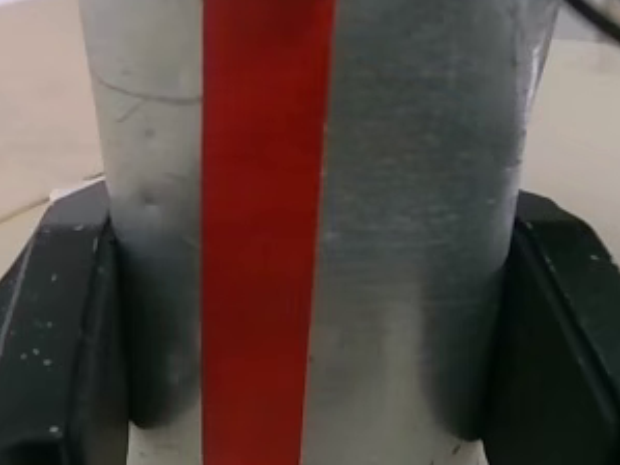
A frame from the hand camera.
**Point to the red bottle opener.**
no red bottle opener in this image

